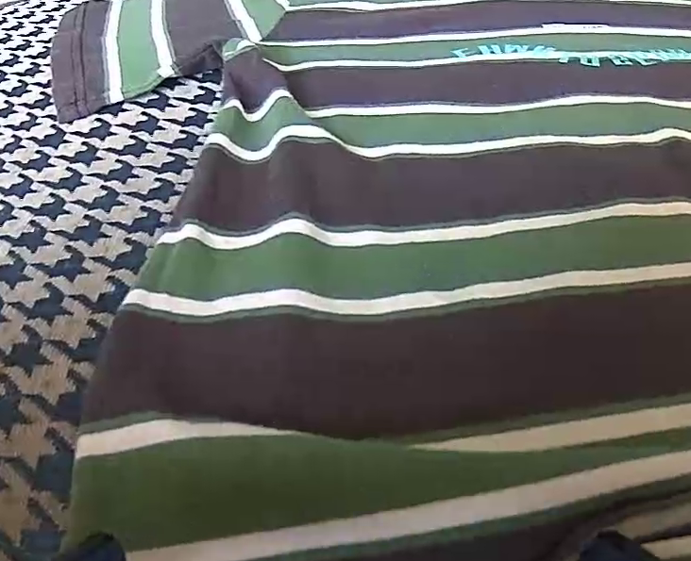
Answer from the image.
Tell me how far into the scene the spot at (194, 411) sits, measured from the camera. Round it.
Estimated at 17 centimetres.
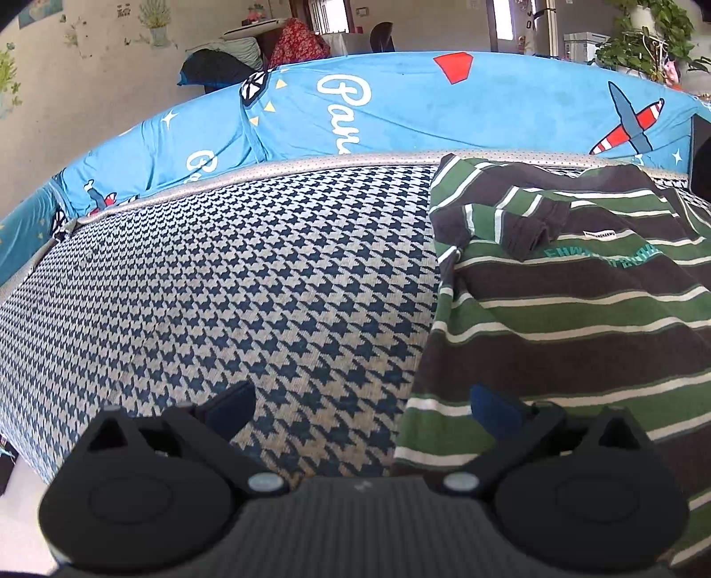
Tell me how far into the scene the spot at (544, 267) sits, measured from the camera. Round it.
Estimated at 25 centimetres.
